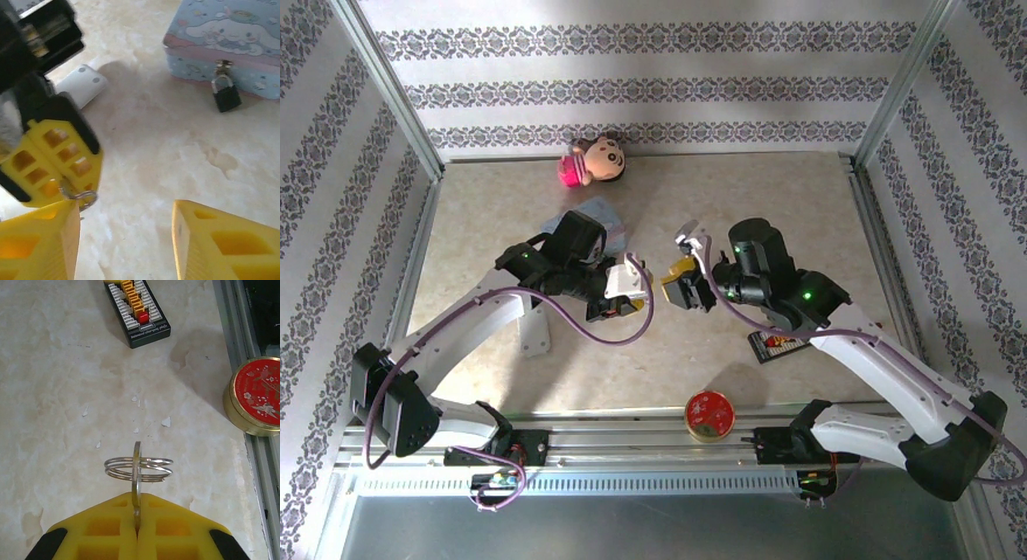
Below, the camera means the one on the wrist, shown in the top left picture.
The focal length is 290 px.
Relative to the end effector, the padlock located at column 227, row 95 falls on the right.
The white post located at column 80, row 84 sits 374 millimeters from the gripper's fingertips.
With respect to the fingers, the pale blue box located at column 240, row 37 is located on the right.
